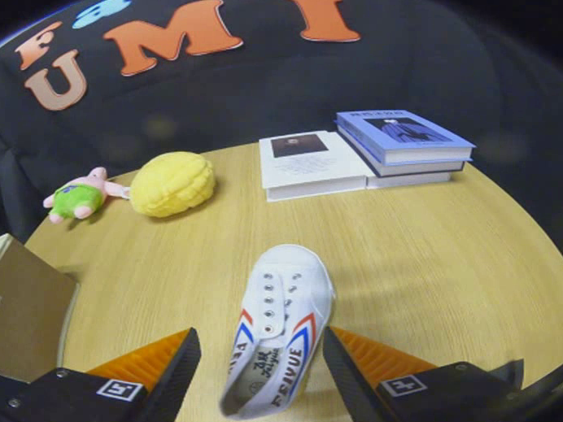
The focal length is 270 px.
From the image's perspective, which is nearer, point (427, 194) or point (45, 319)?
point (45, 319)

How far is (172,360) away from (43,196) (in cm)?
107.7

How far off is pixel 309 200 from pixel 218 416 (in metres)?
0.36

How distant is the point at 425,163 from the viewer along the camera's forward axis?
1.236 ft

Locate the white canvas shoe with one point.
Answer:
(278,331)

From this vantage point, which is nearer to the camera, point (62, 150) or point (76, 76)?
point (76, 76)

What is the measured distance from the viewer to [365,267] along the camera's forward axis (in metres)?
0.29

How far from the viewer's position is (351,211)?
385 millimetres

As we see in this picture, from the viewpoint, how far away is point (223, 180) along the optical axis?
20.56 inches

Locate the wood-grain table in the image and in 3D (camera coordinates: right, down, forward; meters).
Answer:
[431,264], at (0.183, 0.068, 0.281)

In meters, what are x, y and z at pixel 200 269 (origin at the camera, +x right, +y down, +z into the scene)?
(-0.106, 0.086, 0.329)

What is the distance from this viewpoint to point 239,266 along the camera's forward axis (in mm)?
325

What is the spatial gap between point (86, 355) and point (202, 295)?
0.19 m

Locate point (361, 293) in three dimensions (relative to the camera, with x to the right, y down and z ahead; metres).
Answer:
(0.088, 0.100, 0.266)

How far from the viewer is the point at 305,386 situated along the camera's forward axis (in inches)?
7.40

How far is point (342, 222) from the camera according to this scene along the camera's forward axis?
0.37 m

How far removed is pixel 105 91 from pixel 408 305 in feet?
2.78

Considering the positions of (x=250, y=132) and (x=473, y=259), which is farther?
(x=250, y=132)

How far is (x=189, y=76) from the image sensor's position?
55.4 centimetres
